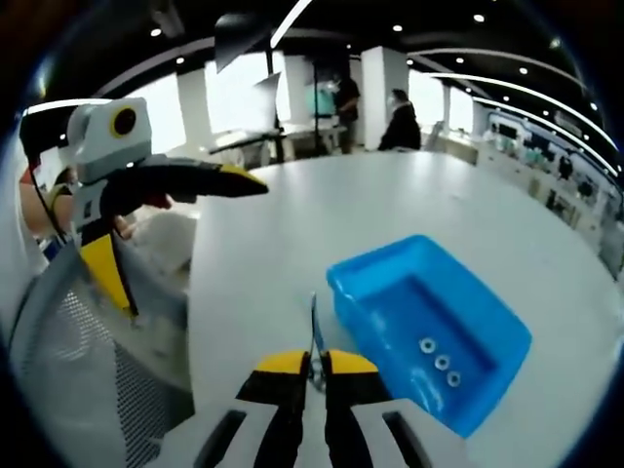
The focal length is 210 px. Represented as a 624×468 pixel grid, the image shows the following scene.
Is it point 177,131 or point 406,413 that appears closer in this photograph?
point 406,413

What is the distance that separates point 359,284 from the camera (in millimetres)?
196

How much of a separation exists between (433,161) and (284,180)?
651 mm

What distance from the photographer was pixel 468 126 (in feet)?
11.741

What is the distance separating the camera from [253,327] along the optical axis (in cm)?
19.2

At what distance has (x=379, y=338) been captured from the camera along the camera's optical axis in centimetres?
12.4

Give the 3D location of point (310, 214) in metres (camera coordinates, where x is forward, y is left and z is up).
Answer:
(0.365, 0.007, 0.063)

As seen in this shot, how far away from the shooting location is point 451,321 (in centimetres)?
16.8

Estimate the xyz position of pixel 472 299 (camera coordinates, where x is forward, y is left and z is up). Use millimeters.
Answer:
(151, -151, -47)

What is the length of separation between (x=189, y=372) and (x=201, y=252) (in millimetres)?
197

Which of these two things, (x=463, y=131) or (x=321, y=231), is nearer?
(x=321, y=231)

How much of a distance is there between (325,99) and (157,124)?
3.375 meters

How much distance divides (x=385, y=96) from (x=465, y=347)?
3.785m

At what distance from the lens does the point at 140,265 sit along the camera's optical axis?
0.566 ft

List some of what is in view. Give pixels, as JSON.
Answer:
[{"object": "tweezers", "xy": [314, 327]}]

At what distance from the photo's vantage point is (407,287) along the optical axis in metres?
0.214

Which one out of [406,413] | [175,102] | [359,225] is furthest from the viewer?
[175,102]

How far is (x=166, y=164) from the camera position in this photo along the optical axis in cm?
14.2
